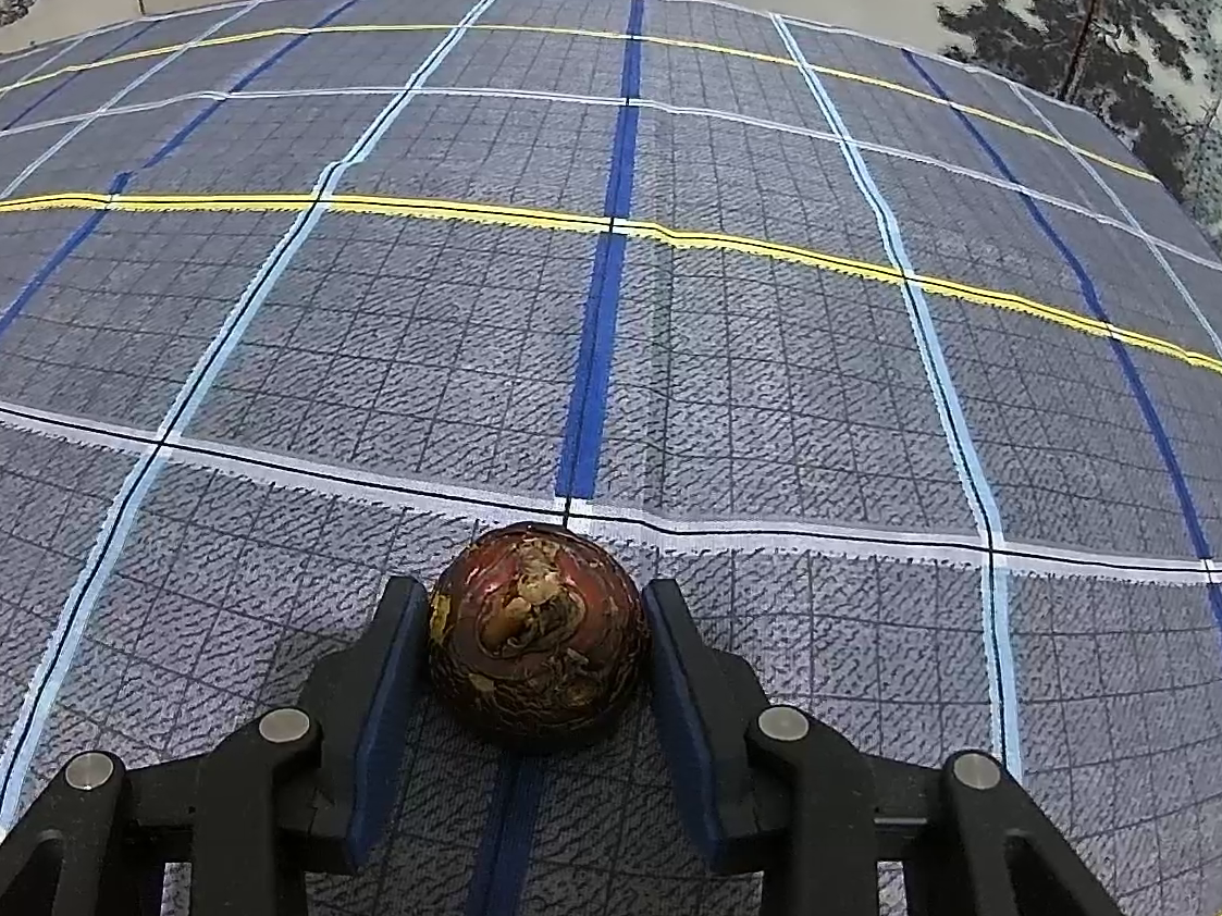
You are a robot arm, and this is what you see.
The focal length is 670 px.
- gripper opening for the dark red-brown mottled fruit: 1.4 in
